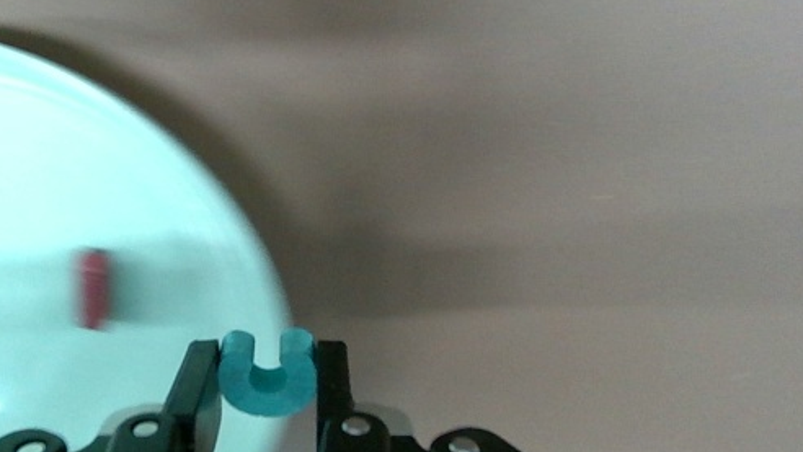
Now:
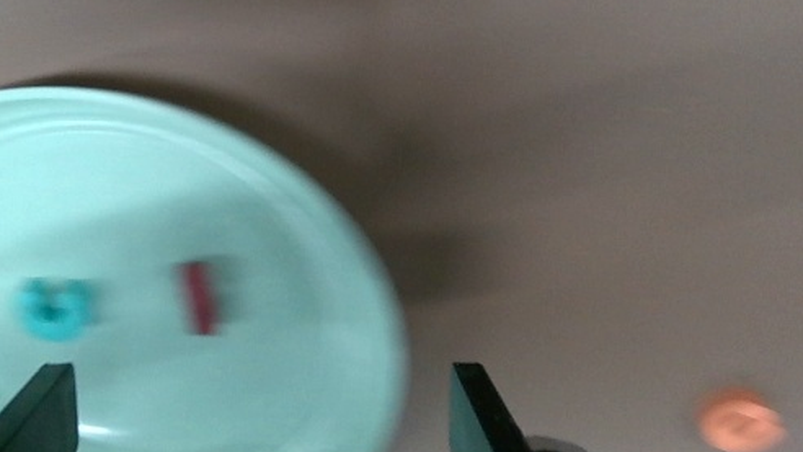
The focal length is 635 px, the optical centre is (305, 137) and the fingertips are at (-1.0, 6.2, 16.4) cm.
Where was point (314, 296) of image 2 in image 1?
[211, 312]
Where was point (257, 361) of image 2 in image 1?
[139, 365]
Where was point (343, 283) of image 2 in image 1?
[242, 303]
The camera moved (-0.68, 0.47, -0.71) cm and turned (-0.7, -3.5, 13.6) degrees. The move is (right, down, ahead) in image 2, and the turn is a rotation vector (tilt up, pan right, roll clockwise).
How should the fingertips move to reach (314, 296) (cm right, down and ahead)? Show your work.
In image 1: (211, 312)
Lens distortion: small
Corrected for the turn = (211, 312) rotated by (0.7, 3.5, -13.6) degrees = (293, 315)
Disparity in x = 293 − 314 = -21 px
Pixels from centre = 293 − 305 = -12 px
Depth = (focal length × move right − pixels from centre × move ahead) ÷ disparity = (635 × (-0.68) − (-12) × (-0.71)) ÷ (-21) = (-431.8 − 8.52) ÷ (-21) = -440.32 ÷ (-21) = 21.0 cm
Right of the camera = (x − centre x) × depth ÷ focal length = (314 − 305) × 21.0 ÷ 635 = 0.3 cm
Down from the camera = (y − centre y) × depth ÷ focal length = (296 − 137) × 21.0 ÷ 635 = 5.3 cm
Offset = (right, down, depth) − fingertips = (0.3, 5.3, 21.0) − (-1.0, 6.2, 16.4) = (1.3, -0.9, 4.6) cm
Between the fingers? no
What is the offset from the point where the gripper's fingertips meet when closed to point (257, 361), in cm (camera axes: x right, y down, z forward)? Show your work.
In image 1: (139, 365)
Lens distortion: small
Corrected for the turn = (139, 365) rotated by (0.7, 3.5, -13.6) degrees = (236, 381)
Disparity in x = 236 − 257 = -21 px
Pixels from centre = 236 − 305 = -69 px
Depth = (focal length × move right − pixels from centre × move ahead) ÷ disparity = (635 × (-0.68) − (-69) × (-0.71)) ÷ (-21) = (-431.8 − 48.99) ÷ (-21) = -480.79 ÷ (-21) = 22.9 cm
Right of the camera = (x − centre x) × depth ÷ focal length = (257 − 305) × 22.9 ÷ 635 = -1.7 cm
Down from the camera = (y − centre y) × depth ÷ focal length = (361 − 137) × 22.9 ÷ 635 = 8.1 cm
Offset = (right, down, depth) − fingertips = (-1.7, 8.1, 22.9) − (-1.0, 6.2, 16.4) = (-0.7, 1.9, 6.5) cm
Between the fingers? no
